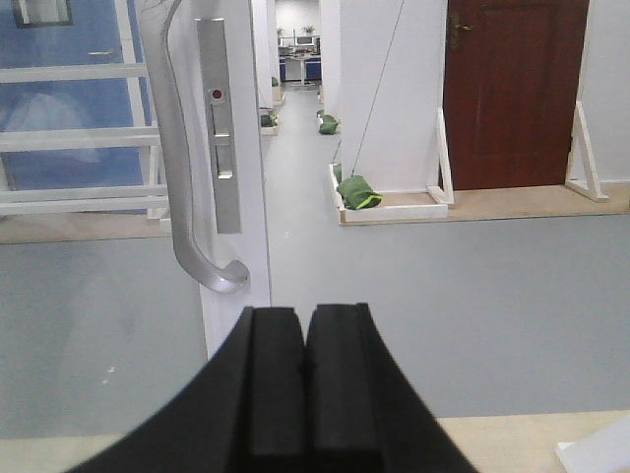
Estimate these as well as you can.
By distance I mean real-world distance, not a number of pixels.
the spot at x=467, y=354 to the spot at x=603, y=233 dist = 134 cm
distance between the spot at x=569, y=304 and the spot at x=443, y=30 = 168 cm
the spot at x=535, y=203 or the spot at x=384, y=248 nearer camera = the spot at x=384, y=248
